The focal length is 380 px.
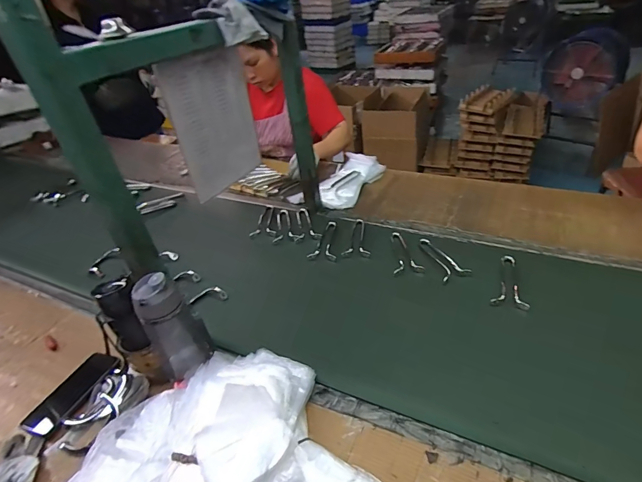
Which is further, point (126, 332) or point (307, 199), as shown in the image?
point (307, 199)

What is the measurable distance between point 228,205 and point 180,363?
62.3 centimetres

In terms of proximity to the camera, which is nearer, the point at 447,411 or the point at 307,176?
the point at 447,411

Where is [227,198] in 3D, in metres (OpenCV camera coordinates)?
(-0.296, -0.137, 1.239)

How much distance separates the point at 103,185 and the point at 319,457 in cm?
50.1

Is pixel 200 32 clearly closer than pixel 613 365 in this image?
No

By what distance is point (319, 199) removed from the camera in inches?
45.18

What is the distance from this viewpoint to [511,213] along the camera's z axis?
1032 millimetres

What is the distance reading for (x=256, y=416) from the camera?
51.6 centimetres

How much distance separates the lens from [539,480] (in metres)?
0.502

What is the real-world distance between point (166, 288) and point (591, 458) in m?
0.680

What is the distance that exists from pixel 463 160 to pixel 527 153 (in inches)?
15.83

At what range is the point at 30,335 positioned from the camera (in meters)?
0.938

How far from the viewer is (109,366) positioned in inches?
31.29

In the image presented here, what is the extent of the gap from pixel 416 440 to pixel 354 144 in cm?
239.5

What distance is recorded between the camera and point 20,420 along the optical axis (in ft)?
2.378

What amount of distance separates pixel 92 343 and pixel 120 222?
1.297 ft

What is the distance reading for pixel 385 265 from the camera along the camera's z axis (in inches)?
35.99

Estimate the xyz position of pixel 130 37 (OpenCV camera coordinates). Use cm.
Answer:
(-26.7, -28.7, 55.5)

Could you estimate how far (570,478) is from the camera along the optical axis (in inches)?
19.81

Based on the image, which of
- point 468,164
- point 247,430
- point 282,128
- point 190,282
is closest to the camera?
point 247,430

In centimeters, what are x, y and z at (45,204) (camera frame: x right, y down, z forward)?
(-101.9, -13.7, 148.8)

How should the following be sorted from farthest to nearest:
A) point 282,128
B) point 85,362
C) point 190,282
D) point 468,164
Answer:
point 468,164 → point 282,128 → point 190,282 → point 85,362
